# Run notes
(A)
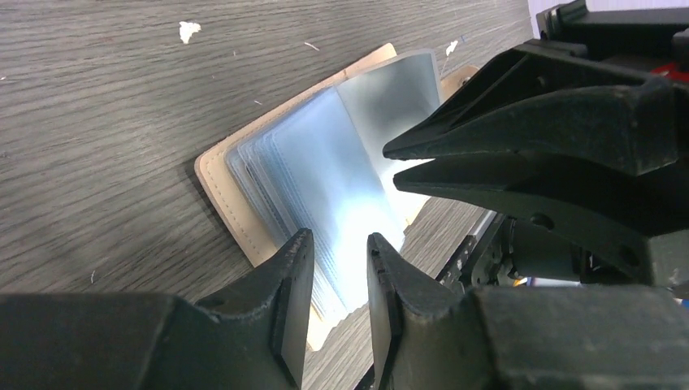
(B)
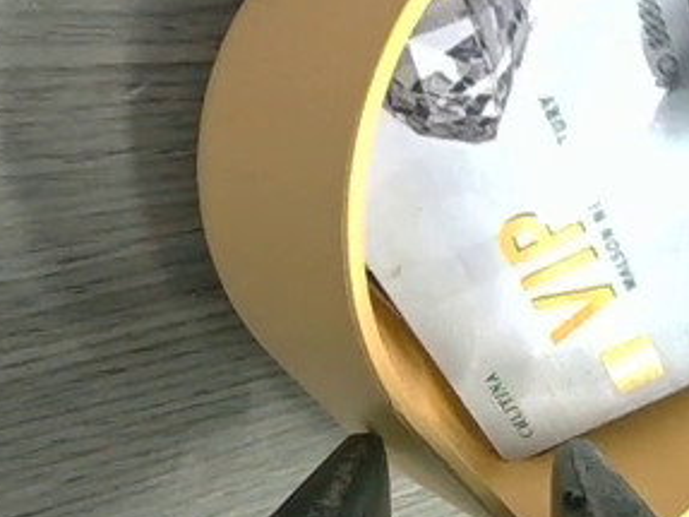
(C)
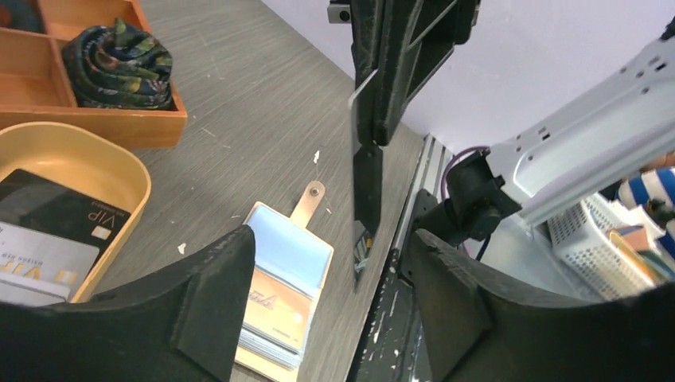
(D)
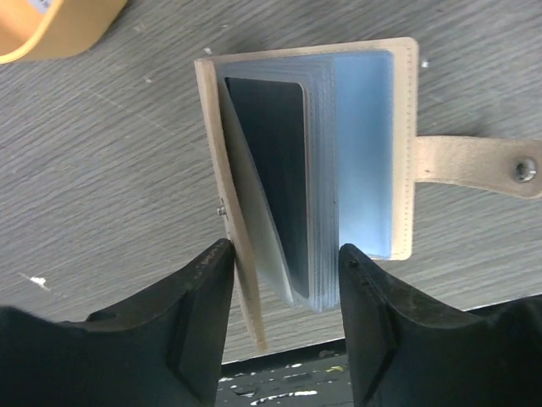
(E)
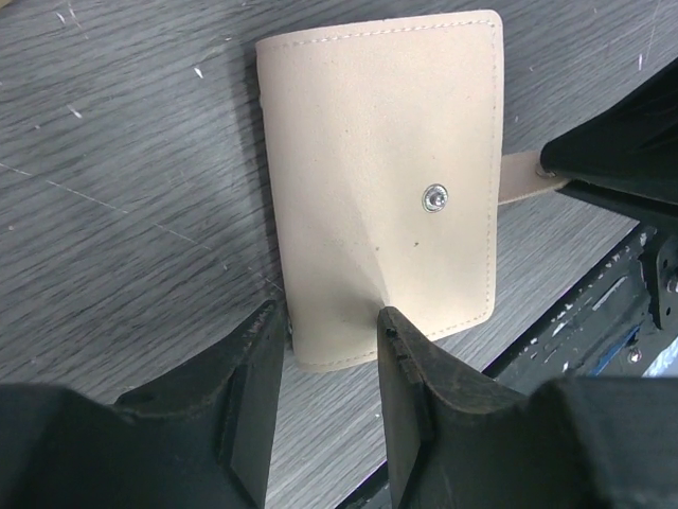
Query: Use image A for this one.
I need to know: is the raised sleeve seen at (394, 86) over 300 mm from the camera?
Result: no
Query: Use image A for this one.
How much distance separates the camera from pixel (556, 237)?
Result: 311 mm or so.
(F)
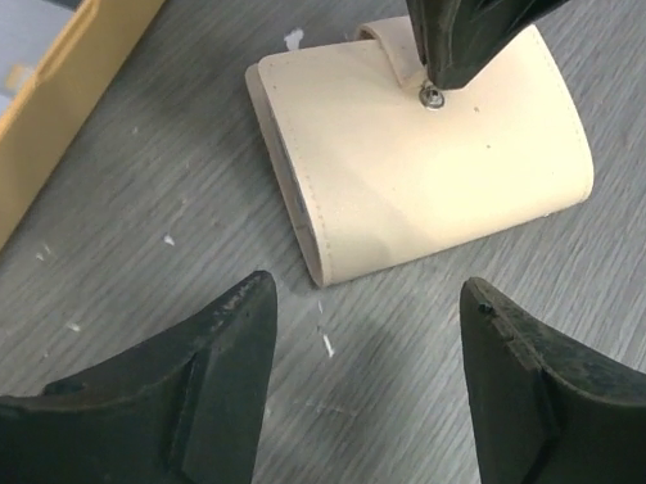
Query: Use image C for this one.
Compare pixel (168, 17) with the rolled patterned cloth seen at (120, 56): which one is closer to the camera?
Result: It's the rolled patterned cloth seen at (120, 56).
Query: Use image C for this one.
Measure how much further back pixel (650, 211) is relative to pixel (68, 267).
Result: Estimated 890 mm.
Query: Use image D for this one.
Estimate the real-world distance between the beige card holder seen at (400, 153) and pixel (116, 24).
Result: It comes to 143 mm.
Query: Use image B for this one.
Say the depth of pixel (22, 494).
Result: 142 mm, roughly.
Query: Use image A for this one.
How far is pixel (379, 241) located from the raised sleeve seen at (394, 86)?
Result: I get 121 mm.
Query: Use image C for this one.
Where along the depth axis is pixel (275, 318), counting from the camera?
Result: Close to 294 mm.
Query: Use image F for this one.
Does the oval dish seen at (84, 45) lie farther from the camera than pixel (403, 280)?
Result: no
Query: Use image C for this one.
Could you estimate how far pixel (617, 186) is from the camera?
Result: 1375 mm or so.
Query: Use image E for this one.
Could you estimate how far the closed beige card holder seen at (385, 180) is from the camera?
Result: Somewhere near 137 mm.
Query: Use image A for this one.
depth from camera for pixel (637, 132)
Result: I'd say 84 mm.
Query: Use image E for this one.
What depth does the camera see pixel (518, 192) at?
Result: 189 mm, roughly.
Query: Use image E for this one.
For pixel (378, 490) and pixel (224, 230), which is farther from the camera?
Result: Probably pixel (378, 490).
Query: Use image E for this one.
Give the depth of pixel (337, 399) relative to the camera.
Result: About 181 mm.
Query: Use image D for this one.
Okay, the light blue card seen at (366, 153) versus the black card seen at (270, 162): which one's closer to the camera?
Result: It looks like the black card is nearer.
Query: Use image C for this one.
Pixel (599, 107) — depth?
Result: Close to 334 mm.
